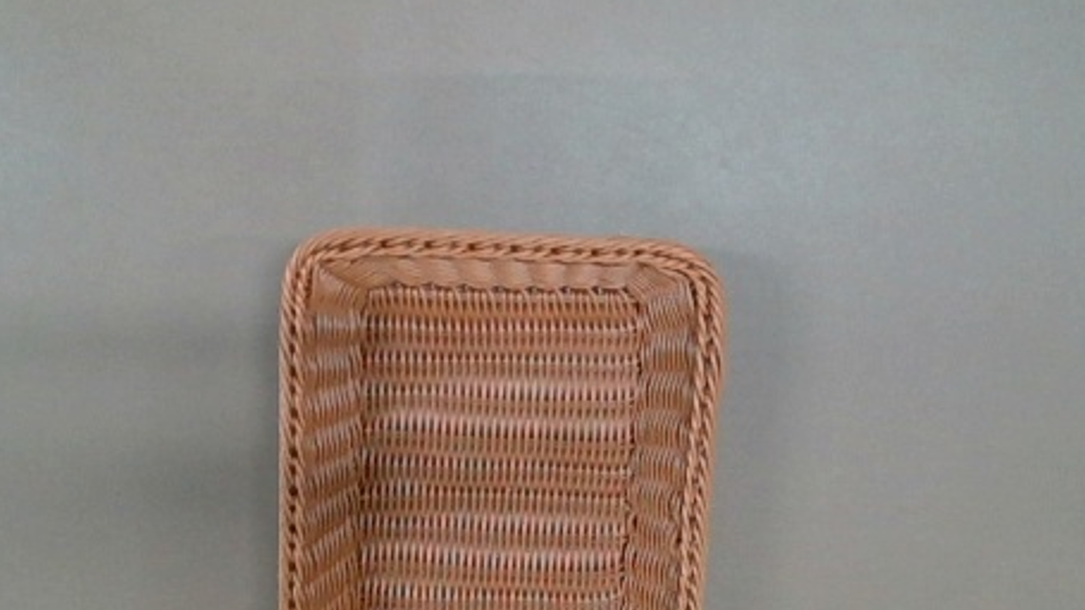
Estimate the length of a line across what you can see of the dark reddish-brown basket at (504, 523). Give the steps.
Actual span ~ 24.3 cm
Edge pixels: (282, 513), (704, 527)
Span in the image = sqrt((704 - 282)**2 + (527 - 513)**2) = 422 px
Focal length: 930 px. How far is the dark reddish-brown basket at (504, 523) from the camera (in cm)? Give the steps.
Distance = focal length * actual span / span in the image = 930 * 24.3 / 422 = 53.6 cm
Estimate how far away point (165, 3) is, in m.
0.537
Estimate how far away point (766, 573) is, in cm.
58.6
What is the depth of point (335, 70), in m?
0.543
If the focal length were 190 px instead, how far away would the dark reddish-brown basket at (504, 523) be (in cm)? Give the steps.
Distance = focal length * actual span / span in the image = 190 * 24.3 / 422 = 10.9 cm
